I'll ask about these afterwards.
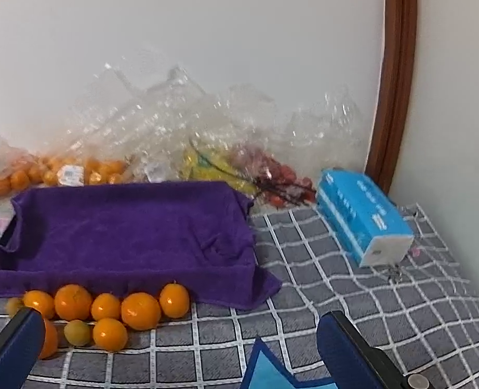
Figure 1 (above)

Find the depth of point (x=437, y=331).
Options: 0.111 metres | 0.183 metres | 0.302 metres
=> 0.302 metres
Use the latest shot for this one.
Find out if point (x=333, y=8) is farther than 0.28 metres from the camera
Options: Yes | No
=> Yes
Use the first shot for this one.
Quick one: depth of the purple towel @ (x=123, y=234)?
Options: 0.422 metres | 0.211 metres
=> 0.422 metres
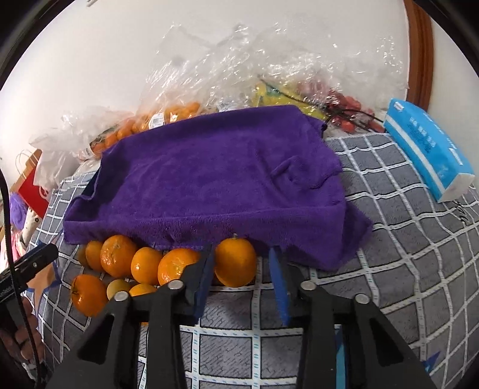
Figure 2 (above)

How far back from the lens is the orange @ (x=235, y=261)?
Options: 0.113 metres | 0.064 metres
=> 0.113 metres
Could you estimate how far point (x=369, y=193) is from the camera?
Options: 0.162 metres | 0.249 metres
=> 0.162 metres
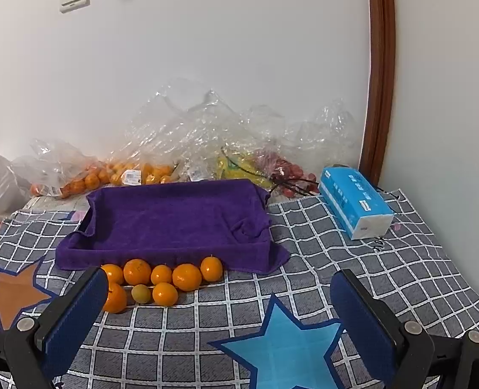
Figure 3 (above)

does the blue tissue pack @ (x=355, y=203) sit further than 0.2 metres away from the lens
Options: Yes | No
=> Yes
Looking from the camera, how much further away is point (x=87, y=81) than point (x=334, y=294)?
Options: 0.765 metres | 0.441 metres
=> 0.441 metres
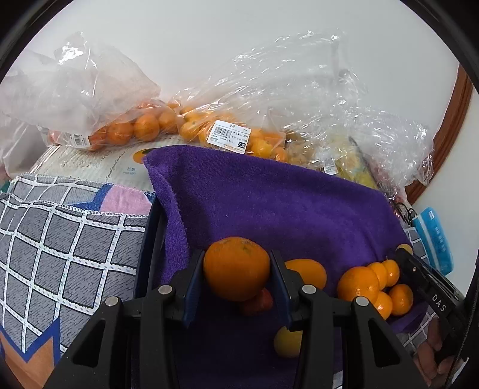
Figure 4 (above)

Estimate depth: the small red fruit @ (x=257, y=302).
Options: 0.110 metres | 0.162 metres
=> 0.110 metres
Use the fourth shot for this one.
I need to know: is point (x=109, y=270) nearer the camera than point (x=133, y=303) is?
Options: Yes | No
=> No
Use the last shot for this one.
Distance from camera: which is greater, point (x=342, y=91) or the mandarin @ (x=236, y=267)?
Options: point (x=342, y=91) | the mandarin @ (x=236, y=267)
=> point (x=342, y=91)
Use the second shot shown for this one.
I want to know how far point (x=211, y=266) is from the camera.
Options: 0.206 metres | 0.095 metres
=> 0.095 metres
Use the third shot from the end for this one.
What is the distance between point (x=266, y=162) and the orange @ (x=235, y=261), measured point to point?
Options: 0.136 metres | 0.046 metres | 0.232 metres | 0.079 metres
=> 0.136 metres
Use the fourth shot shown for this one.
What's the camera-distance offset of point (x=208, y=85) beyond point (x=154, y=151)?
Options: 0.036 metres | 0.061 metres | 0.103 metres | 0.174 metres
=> 0.061 metres
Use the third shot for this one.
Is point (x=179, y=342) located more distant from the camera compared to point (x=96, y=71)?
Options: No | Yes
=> No
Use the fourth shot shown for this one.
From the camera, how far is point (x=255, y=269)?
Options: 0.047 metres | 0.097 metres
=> 0.097 metres
